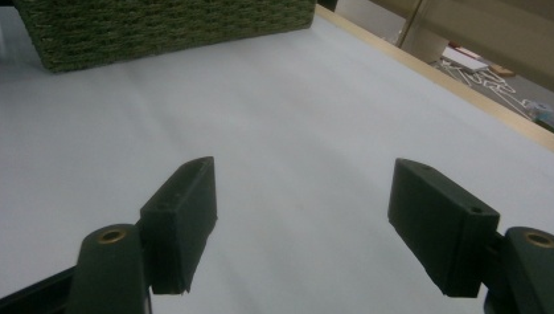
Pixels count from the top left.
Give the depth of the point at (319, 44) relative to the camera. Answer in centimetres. 44.2 cm
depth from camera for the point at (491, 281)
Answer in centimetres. 6.7 cm
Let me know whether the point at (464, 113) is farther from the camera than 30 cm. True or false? true
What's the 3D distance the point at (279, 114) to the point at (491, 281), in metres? 0.256 m
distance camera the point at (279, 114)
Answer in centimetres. 30.8 cm
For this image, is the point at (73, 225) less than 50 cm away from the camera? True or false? true
